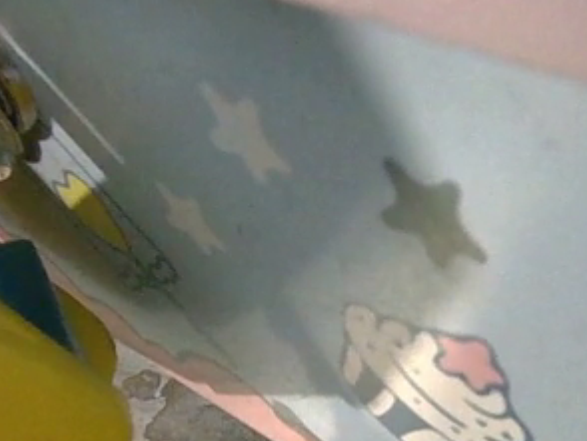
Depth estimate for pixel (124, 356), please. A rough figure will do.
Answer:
About 169 millimeters.
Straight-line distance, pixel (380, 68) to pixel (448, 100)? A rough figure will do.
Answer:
About 4 millimeters.
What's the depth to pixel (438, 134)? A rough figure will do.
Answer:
About 45 millimeters.
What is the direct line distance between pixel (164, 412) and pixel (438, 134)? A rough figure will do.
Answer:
About 128 millimeters.
